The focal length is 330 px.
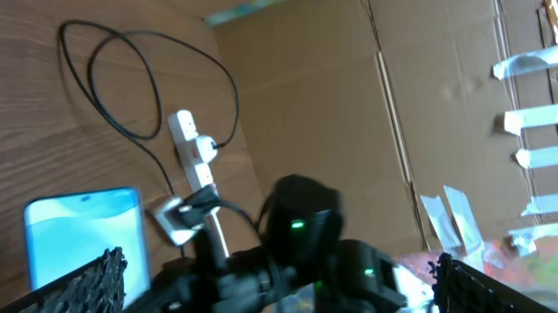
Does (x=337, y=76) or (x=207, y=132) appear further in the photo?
(x=337, y=76)

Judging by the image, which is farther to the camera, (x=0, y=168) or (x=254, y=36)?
(x=254, y=36)

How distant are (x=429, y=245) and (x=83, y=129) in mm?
979

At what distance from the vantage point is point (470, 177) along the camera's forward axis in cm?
94.0

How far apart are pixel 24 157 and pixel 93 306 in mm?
330

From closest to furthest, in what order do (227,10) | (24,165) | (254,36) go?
(24,165) < (227,10) < (254,36)

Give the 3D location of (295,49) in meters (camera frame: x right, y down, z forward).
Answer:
(0.049, -0.311, 0.951)

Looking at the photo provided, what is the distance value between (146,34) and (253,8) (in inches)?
17.21

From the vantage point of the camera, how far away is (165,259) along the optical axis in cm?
50.1

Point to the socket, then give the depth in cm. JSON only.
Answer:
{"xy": [193, 147], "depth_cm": 59.1}

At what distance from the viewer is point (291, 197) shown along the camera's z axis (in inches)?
11.54

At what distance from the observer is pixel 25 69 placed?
14.01 inches

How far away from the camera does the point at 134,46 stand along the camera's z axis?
0.562 meters

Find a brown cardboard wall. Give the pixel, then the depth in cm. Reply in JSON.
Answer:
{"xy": [364, 95], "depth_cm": 94.2}

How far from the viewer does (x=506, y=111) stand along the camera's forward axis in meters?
0.880

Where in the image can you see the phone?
(87,242)

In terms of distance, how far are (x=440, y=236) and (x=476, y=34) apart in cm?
58.6

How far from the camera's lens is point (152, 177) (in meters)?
0.523

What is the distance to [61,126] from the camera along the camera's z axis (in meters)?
0.383

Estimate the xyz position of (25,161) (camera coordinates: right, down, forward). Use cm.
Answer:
(-25.6, 0.5, 33.1)
